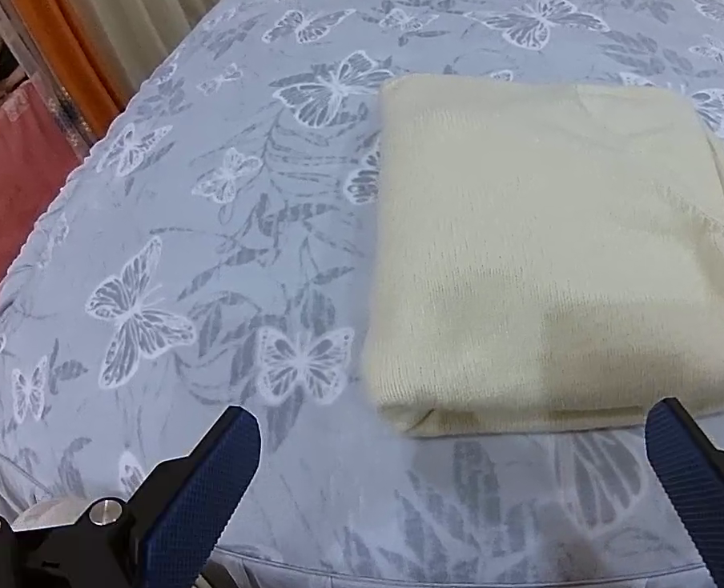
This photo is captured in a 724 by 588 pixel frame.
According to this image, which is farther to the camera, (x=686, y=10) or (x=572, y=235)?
(x=686, y=10)

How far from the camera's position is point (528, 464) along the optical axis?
0.242 meters

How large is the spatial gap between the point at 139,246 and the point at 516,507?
0.379 meters

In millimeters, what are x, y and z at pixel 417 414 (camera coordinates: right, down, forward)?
(27, 61, 244)

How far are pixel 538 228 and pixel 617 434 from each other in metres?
0.121

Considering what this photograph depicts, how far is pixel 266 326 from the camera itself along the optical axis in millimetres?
339

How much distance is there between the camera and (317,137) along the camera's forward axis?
0.446 metres

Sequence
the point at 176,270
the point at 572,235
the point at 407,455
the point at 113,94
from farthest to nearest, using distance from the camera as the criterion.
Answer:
the point at 113,94
the point at 176,270
the point at 407,455
the point at 572,235

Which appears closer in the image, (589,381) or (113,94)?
(589,381)

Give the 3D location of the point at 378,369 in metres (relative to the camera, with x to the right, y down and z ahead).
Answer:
(0.007, 0.035, 0.231)

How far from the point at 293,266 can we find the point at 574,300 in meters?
0.210

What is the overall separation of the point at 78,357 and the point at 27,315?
0.394ft

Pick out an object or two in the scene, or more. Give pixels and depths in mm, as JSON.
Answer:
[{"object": "bed", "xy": [307, 265], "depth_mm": 359}, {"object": "cream knitted garment", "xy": [572, 256], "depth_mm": 226}]

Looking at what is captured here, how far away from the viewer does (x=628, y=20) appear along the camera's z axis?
46.4 cm

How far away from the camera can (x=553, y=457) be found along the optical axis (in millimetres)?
240

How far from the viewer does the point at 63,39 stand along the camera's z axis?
3.360ft

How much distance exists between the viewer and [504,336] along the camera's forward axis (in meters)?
0.222

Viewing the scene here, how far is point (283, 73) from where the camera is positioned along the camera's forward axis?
54.3 centimetres
